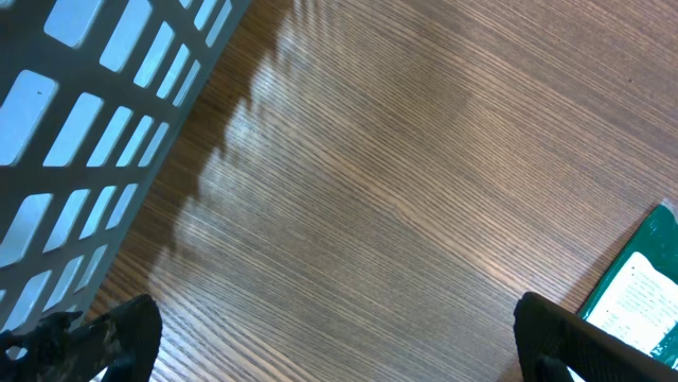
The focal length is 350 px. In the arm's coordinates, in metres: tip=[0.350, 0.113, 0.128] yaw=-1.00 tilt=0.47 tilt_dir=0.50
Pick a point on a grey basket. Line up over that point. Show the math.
Grey basket: pixel (109, 59)
Going straight down, the gripper lands at: (331, 244)
Error right in the image ≈ -0.086 m
Error up in the image ≈ 0.084 m
Image right, in the arm's axes = (cos(yaw), sin(yaw)) = (cos(-1.00), sin(-1.00)) = (0.540, -0.841)
Image up, in the arm's axes = (-sin(yaw), cos(yaw)) = (0.841, 0.540)
Move = error right × image right + error up × image up = -0.086 × (0.540, -0.841) + 0.084 × (0.841, 0.540) = (0.024, 0.118) m
Target = tip + move = (0.350, 0.113) + (0.024, 0.118) = (0.374, 0.231) m
Distance to move = √(0.024² + 0.118²) = 0.120 m
Lined up already (within 0.02 m)? 0.120 ≥ 0.02, so no
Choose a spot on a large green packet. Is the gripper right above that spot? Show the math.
Large green packet: pixel (629, 307)
Going straight down, the gripper lands at: (331, 244)
Error right in the image ≈ 0.214 m
Error up in the image ≈ -0.046 m
Image right, in the arm's axes = (cos(yaw), sin(yaw)) = (cos(-1.00), sin(-1.00)) = (0.540, -0.841)
Image up, in the arm's axes = (-sin(yaw), cos(yaw)) = (0.841, 0.540)
Move = error right × image right + error up × image up = 0.214 × (0.540, -0.841) + (-0.046) × (0.841, 0.540) = (0.077, -0.205) m
Target = tip + move = (0.350, 0.113) + (0.077, -0.205) = (0.427, -0.092) m
Distance to move = √(0.077² + (-0.205)²) = 0.219 m
Lined up (within 0.02 m)? 0.219 ≥ 0.02, so no
